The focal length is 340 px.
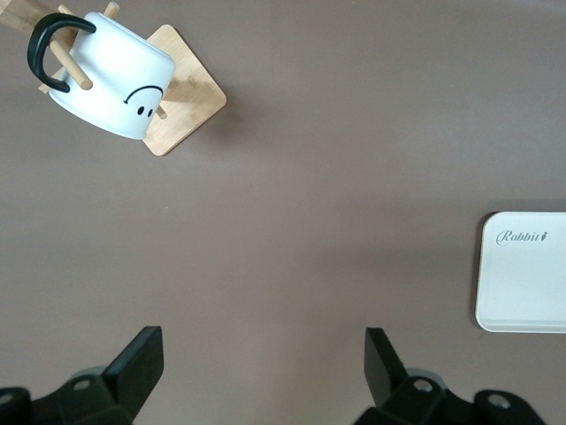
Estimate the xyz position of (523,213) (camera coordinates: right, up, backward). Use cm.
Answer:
(41.6, 0.4, -59.4)

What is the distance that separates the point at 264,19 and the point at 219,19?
7.5 cm

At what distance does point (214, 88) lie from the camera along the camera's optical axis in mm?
575

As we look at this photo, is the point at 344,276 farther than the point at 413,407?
Yes

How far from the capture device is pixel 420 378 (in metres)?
0.109

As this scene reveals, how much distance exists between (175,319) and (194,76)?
43.7 centimetres

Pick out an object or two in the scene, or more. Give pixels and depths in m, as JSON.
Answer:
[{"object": "tray", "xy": [527, 270], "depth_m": 0.608}, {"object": "cup", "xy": [110, 80], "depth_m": 0.304}]

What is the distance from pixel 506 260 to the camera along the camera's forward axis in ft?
1.990

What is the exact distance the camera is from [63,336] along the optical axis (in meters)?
0.656

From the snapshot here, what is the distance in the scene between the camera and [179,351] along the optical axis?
65.3 cm

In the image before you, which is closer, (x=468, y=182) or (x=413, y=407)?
(x=413, y=407)

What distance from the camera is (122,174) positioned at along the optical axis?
0.609 metres

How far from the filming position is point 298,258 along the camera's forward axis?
0.621m

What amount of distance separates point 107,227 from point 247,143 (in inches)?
11.75

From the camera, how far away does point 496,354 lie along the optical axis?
0.635 m

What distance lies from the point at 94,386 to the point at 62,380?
0.735 meters

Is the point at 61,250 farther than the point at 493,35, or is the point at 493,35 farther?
the point at 61,250

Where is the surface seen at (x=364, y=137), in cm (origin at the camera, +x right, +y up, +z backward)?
(13.5, 13.4, -58.8)
